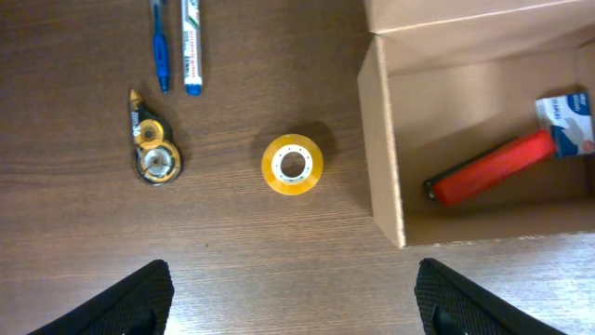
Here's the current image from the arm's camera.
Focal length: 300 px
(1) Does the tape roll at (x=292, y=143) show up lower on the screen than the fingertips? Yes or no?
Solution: No.
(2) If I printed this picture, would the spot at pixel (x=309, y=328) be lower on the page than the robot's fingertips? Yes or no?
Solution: Yes.
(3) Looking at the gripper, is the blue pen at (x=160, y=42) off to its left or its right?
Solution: The blue pen at (x=160, y=42)? left.
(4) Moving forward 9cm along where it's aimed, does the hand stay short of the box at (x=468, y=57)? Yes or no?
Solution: yes
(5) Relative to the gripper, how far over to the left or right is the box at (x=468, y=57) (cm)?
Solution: About 14.4cm right.
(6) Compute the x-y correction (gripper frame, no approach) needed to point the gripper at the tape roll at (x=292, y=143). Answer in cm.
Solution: It's 0.5cm left and 2.7cm down in the gripper's frame.
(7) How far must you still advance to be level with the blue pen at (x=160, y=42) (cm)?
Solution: About 24.4cm, forward only.
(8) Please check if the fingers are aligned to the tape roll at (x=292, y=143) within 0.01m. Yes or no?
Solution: no
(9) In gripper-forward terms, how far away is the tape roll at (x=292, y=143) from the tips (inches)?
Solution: About 7.2in, forward only.
